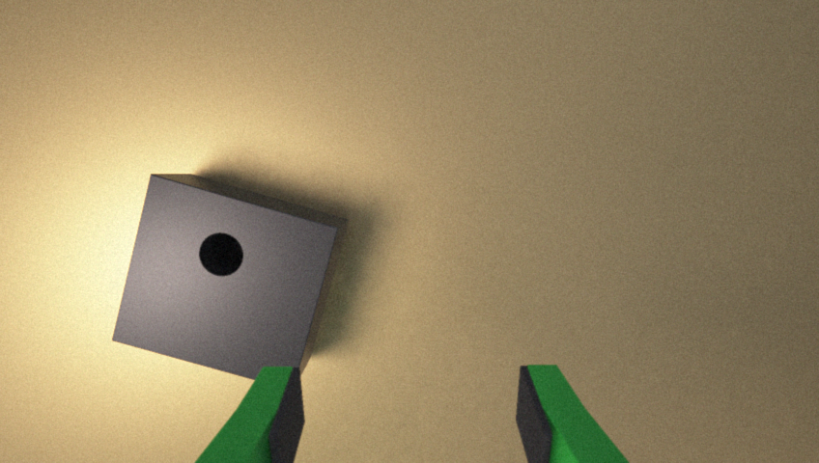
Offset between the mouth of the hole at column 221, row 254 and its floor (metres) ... 0.029
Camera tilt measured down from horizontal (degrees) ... 83
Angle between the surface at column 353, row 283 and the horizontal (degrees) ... 0
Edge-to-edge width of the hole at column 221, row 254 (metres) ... 0.020
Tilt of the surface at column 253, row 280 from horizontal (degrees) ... 0
